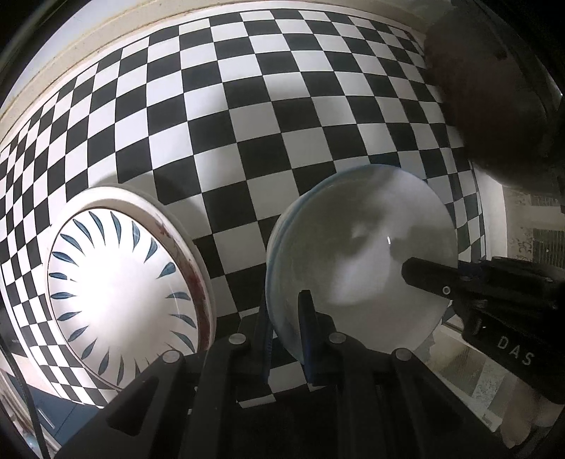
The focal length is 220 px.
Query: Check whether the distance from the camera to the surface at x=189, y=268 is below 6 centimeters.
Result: no
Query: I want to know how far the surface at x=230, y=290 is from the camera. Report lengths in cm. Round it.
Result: roughly 20 centimeters
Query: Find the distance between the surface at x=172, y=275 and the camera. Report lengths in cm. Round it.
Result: roughly 16 centimeters
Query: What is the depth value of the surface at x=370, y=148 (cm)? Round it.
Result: roughly 21 centimeters
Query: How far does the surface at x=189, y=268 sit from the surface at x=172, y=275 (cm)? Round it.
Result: roughly 2 centimeters
